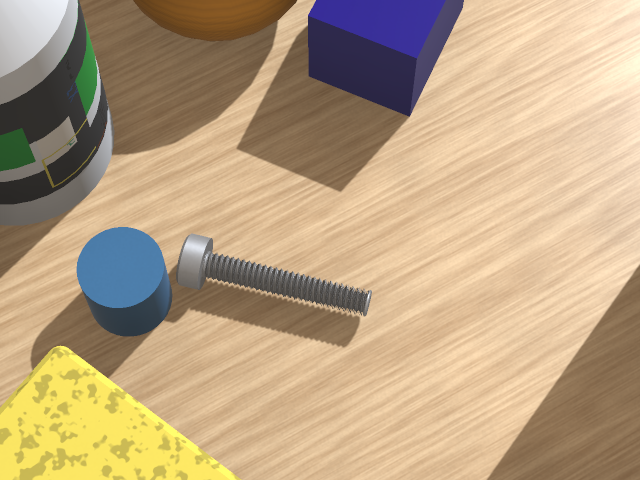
camera to the spot at pixel [629, 33] distance pls
Options: 441 mm | 206 mm
Answer: 441 mm
Would you say the cylinder seen at [125, 281] lies more than 900 mm from where the camera is?
Options: Yes | No
Answer: No
Depth of the bolt seen at [261, 277] from the viewer?
Options: 756 mm | 397 mm | 209 mm
Answer: 397 mm
depth from camera for the spot at pixel [413, 132]
Options: 427 mm | 252 mm
Answer: 427 mm
